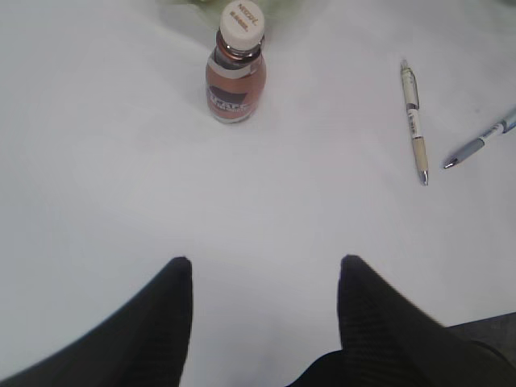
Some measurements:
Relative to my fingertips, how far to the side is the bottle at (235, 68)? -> Left: 2.2 cm
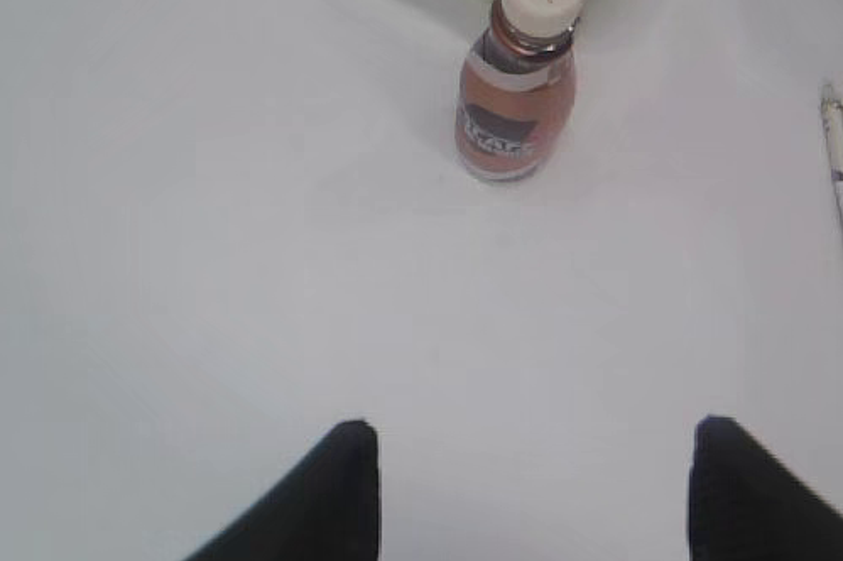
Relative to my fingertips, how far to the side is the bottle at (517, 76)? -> Left: 0.6 cm
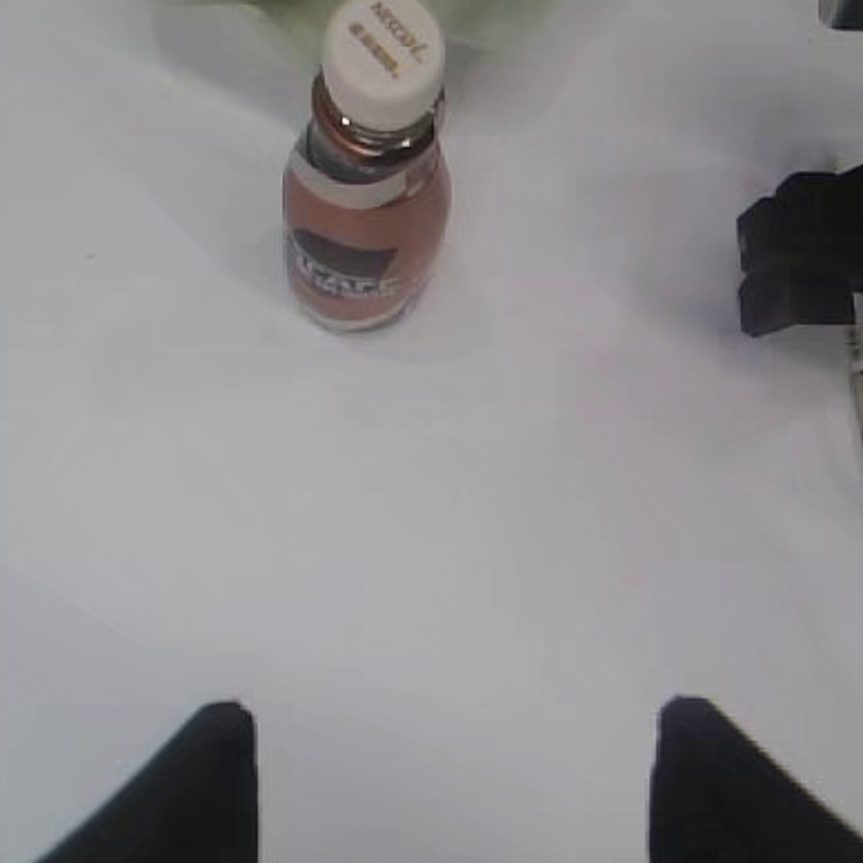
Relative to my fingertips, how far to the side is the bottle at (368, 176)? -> Left: 2.3 cm
